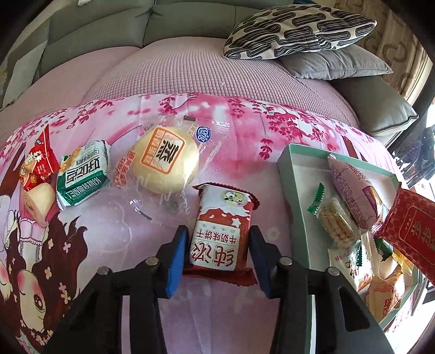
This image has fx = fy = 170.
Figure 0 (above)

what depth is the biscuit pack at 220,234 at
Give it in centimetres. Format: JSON {"answer_cm": 10.9}
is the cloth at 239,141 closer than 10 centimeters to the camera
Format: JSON {"answer": false}
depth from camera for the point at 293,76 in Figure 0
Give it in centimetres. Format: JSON {"answer_cm": 30.9}
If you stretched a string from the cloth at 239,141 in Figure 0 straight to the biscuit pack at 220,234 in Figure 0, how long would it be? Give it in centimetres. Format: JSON {"answer_cm": 11.6}
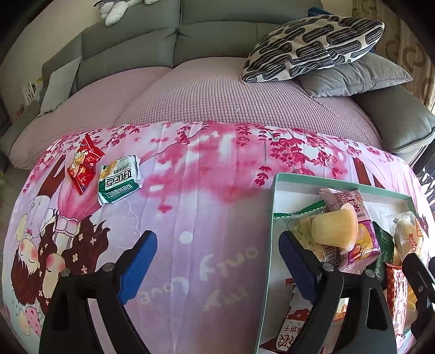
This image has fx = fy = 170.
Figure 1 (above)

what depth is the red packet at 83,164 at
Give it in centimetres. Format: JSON {"answer_cm": 19.6}
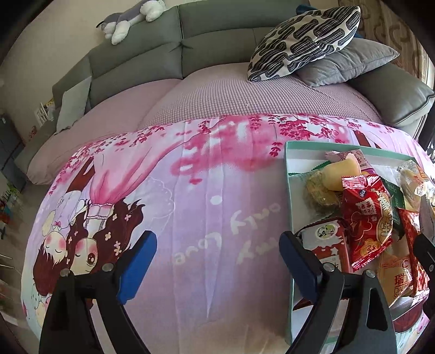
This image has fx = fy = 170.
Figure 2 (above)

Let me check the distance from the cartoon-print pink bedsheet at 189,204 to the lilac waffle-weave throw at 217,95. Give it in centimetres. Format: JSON {"answer_cm": 31.7}
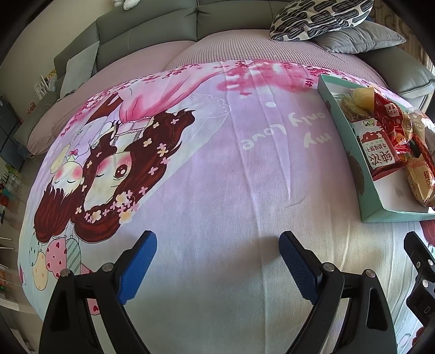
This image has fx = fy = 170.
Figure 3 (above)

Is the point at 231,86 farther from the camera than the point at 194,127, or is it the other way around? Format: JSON {"answer": "point at 231,86"}
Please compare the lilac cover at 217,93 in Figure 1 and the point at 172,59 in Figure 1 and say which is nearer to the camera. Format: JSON {"answer": "lilac cover at 217,93 in Figure 1"}
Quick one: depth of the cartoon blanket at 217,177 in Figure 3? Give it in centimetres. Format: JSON {"answer_cm": 15.2}
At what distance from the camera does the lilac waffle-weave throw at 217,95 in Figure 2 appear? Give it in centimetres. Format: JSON {"answer_cm": 38.6}
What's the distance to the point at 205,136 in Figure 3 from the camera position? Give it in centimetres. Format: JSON {"answer_cm": 18.1}
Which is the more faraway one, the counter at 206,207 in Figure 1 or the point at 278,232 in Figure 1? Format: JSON {"answer": "counter at 206,207 in Figure 1"}
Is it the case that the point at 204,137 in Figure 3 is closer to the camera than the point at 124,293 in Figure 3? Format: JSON {"answer": false}
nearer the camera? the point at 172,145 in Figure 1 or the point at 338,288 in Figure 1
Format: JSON {"answer": "point at 338,288 in Figure 1"}
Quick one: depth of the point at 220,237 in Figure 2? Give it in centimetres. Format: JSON {"answer_cm": 17.3}
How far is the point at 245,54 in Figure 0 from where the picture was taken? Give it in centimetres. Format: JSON {"answer_cm": 29.2}
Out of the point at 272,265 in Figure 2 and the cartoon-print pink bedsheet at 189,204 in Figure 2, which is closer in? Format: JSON {"answer": "point at 272,265 in Figure 2"}
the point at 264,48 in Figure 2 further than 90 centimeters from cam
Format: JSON {"answer": false}
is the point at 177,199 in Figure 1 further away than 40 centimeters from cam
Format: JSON {"answer": false}
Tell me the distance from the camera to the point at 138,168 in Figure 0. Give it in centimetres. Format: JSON {"answer_cm": 10.7}
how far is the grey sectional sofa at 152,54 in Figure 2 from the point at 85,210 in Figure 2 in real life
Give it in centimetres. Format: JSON {"answer_cm": 93.8}
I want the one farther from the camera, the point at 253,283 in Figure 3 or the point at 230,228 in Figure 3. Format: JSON {"answer": "point at 230,228 in Figure 3"}
